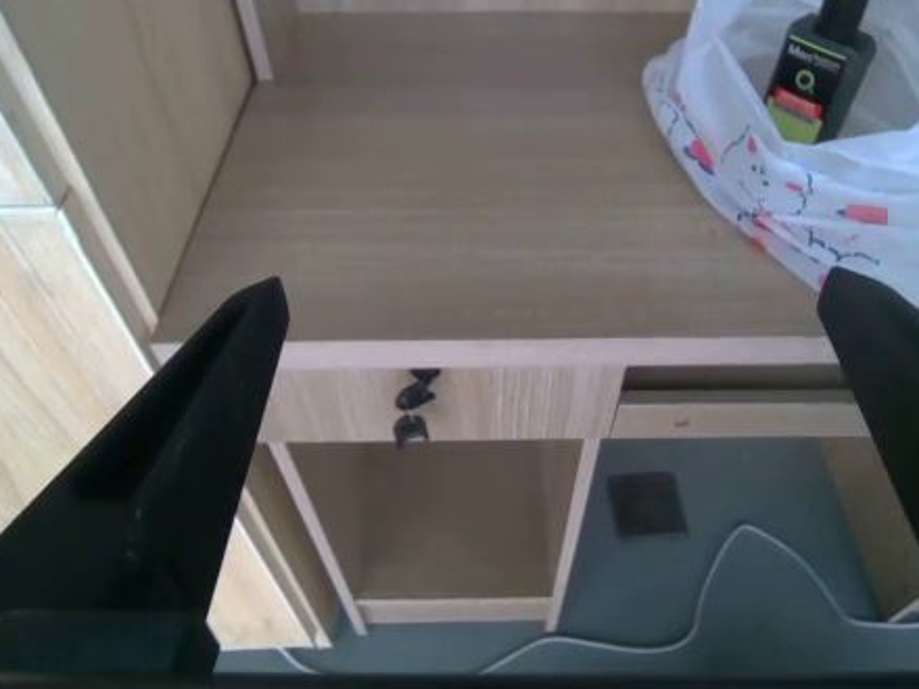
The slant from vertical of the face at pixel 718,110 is 17°.
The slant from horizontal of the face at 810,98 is 88°.
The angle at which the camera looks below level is 52°.
